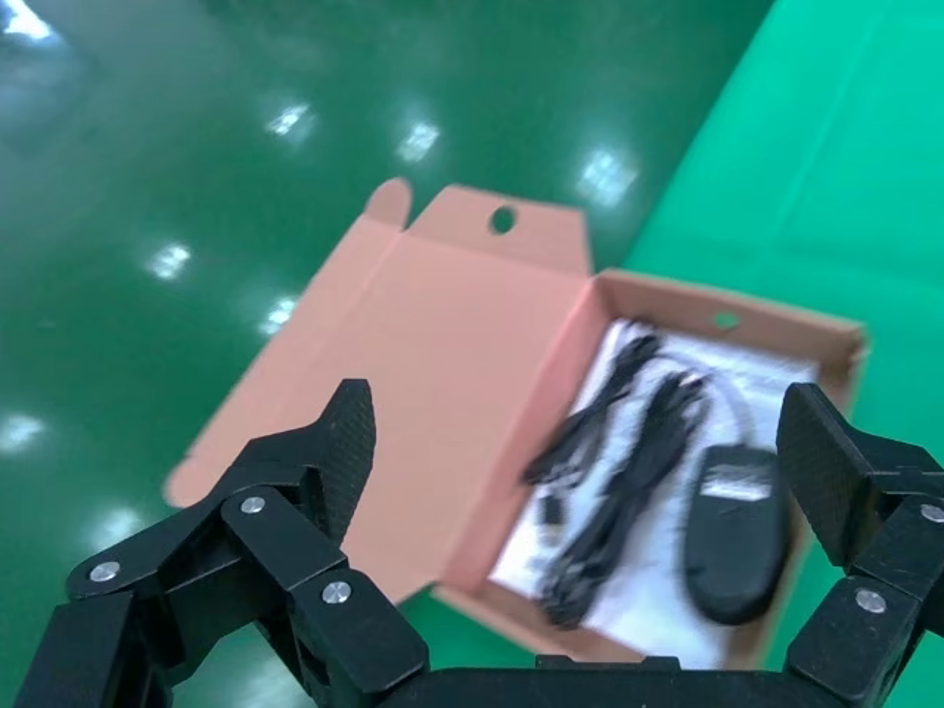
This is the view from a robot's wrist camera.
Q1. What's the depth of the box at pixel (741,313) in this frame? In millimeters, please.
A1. That's 402 millimeters.

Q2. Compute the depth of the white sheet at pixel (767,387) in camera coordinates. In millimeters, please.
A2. Roughly 404 millimeters from the viewpoint.

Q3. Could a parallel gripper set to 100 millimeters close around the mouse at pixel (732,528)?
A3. Yes

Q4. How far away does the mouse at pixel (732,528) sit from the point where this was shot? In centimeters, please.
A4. Its depth is about 35.8 centimeters.

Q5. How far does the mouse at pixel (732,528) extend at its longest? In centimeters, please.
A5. Estimated 10.0 centimeters.

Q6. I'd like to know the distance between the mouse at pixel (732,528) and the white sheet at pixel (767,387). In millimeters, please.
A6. About 97 millimeters apart.

